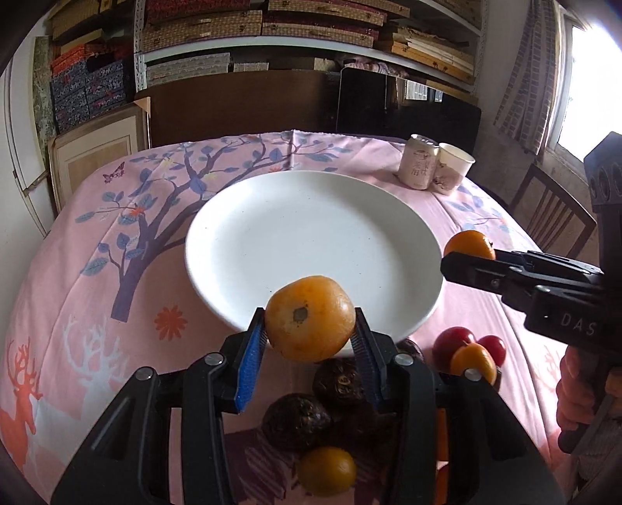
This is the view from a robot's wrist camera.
If the wrist rolled 180 degrees so the camera is upside down, would the yellow fruit at 310,314 show up to the left or right of the small orange at 471,242? right
Drawing a vertical line through the yellow fruit at 310,314, how many of the small orange at 471,242 and the yellow fruit at 310,314 lie strictly to its left in the picture: none or one? none
